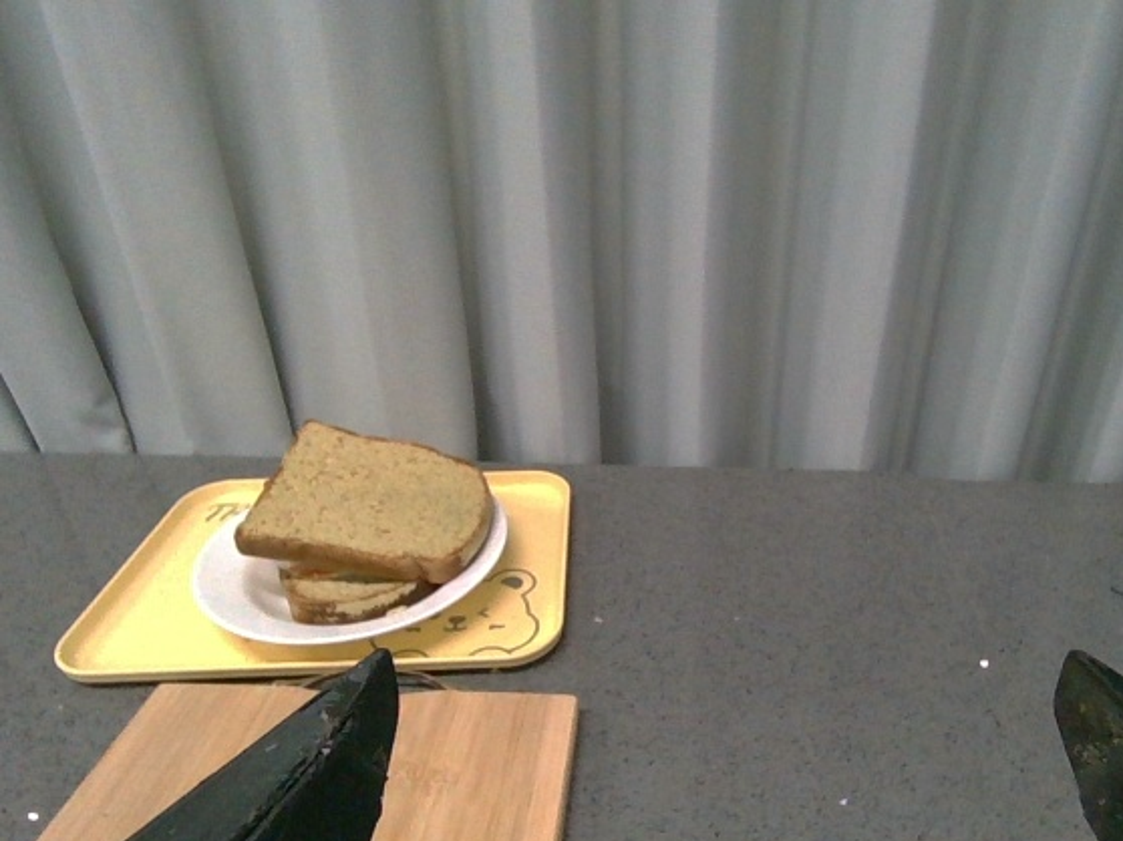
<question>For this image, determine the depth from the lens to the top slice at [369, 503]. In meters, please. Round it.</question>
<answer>The top slice at [369, 503] appears at a camera distance of 0.51 m.</answer>
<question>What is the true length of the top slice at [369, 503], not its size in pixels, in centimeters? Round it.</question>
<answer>The overall length of the top slice at [369, 503] works out to 14 cm.</answer>
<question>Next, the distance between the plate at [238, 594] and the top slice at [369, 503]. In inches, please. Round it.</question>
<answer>The top slice at [369, 503] lies at a distance from the plate at [238, 594] of about 4 in.</answer>
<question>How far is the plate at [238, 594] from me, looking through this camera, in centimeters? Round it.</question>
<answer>The depth of the plate at [238, 594] is 51 cm.</answer>
